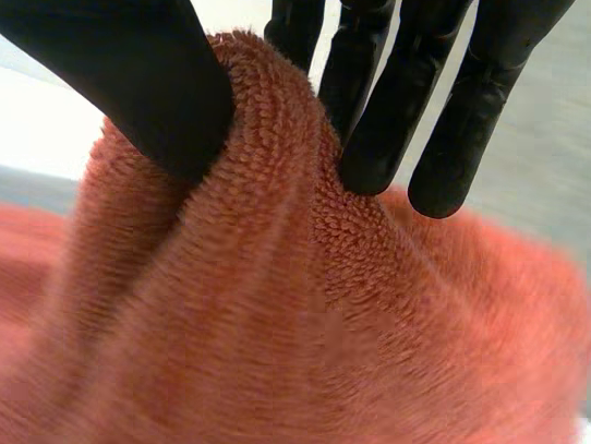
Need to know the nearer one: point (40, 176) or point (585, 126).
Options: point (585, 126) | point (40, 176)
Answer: point (40, 176)
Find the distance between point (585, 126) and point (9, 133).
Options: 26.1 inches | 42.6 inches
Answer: 26.1 inches
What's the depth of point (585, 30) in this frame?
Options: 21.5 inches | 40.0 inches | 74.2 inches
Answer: 21.5 inches
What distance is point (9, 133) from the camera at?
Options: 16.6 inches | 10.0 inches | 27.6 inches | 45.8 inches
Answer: 16.6 inches
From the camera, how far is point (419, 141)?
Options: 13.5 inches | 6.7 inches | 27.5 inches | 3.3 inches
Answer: 27.5 inches
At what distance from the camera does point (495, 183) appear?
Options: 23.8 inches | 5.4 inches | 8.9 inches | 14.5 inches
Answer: 23.8 inches
